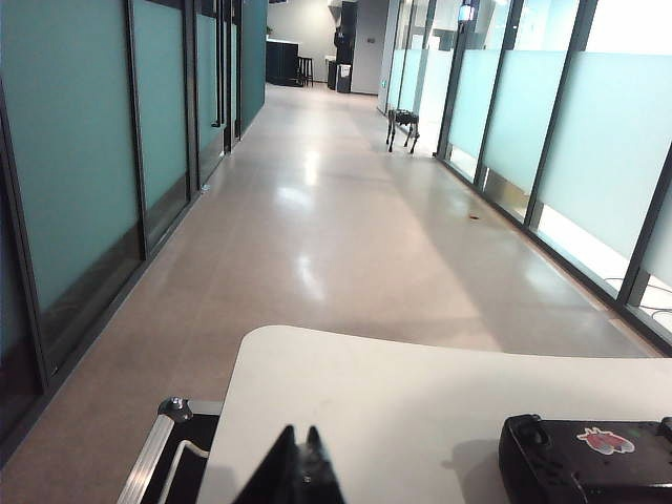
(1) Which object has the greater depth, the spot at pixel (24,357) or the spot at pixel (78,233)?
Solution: spot at pixel (78,233)
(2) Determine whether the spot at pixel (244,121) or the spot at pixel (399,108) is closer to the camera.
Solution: spot at pixel (244,121)
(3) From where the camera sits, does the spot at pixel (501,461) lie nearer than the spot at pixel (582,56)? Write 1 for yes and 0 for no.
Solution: 1
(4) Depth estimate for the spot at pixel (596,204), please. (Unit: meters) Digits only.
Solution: 2.53
